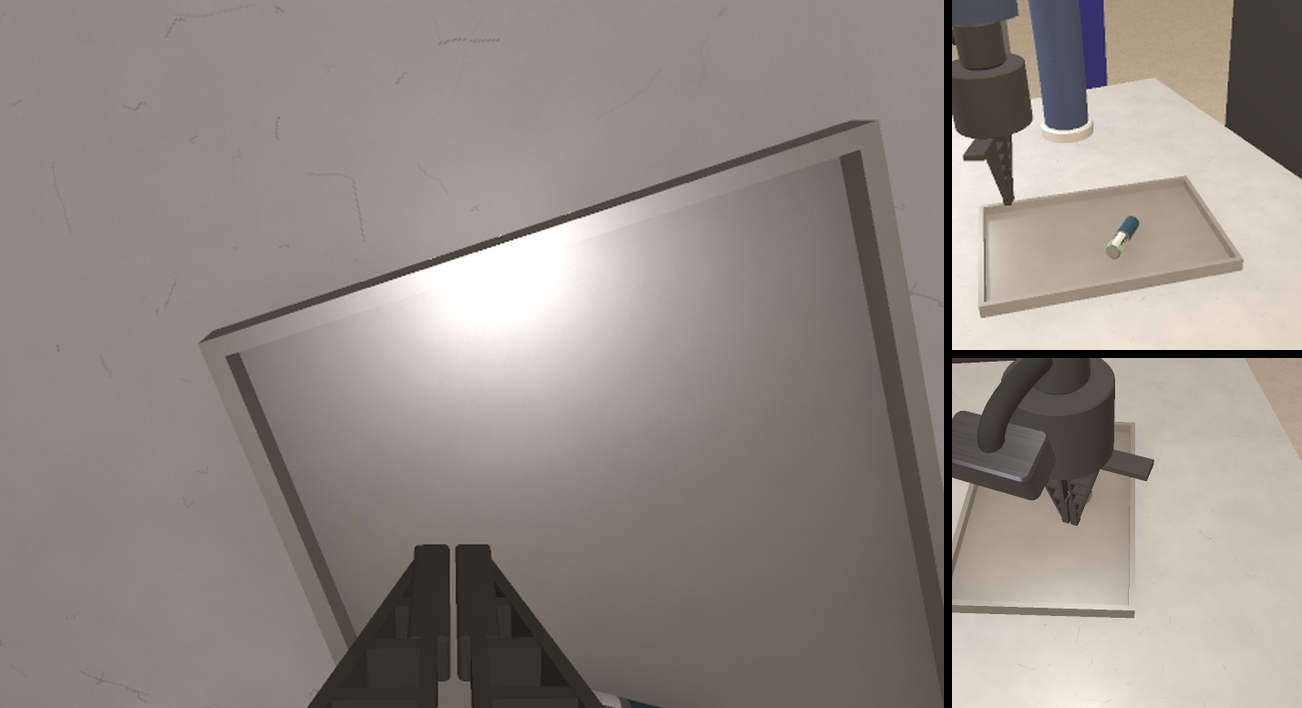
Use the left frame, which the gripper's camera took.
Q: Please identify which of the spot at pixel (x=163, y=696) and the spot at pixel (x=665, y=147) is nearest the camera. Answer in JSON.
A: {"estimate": "spot at pixel (x=665, y=147)"}
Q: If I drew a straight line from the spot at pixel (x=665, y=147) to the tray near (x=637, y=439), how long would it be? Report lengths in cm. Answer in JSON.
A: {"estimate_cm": 8.8}
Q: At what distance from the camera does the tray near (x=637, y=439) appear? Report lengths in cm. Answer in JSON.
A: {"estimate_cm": 24.8}
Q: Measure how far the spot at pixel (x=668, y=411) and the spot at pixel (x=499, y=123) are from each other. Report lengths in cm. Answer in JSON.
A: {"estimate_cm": 10.1}
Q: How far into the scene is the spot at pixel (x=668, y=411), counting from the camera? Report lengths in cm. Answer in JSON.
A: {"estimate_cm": 24.6}
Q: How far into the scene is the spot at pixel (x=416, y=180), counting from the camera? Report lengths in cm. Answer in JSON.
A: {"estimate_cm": 22.7}
